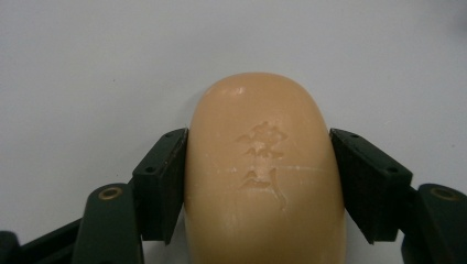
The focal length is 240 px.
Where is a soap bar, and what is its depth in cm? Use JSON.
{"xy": [264, 202], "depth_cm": 6.9}
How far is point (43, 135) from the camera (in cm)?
11.3
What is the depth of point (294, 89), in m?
0.090
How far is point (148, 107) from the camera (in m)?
0.120
